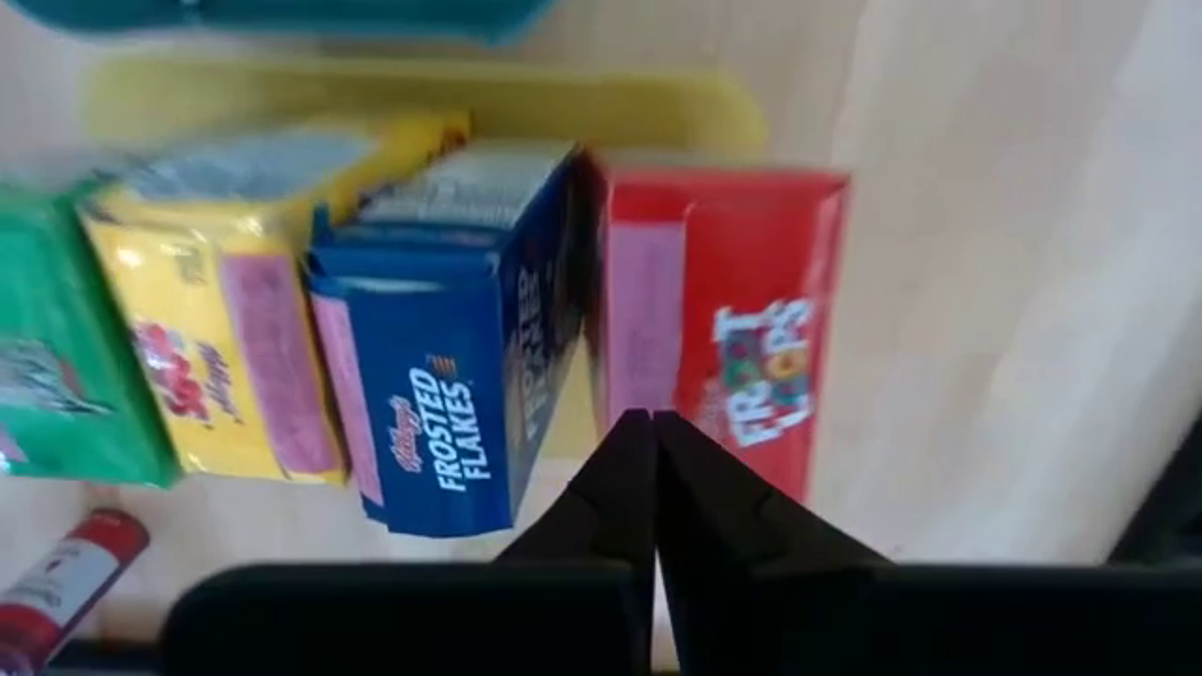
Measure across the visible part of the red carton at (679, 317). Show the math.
Actual size ≈ 4.4 cm
Edges: (598, 307), (825, 337)
Size in the image = √((825 - 598)² + (337 - 307)²) = 229 px
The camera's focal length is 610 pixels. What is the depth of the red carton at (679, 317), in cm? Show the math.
Depth = focal length × actual size / size in the image = 610 × 4.4 / 229 = 11.7 cm
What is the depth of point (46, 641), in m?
0.274
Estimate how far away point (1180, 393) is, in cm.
27.3
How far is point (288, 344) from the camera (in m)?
0.124
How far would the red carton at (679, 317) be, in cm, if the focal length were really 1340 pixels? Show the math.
Depth = focal length × actual size / size in the image = 1340 × 4.4 / 229 = 25.7 cm
